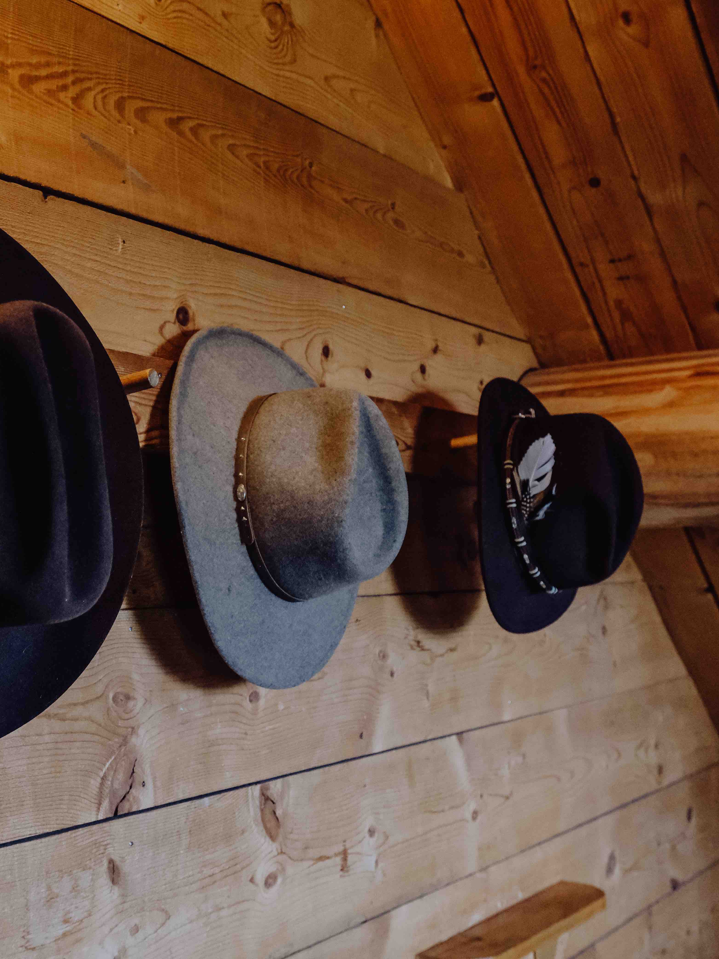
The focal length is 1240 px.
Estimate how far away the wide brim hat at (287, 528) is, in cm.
119.2
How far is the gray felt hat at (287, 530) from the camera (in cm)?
119.2
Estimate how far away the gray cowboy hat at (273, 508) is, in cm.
119.2
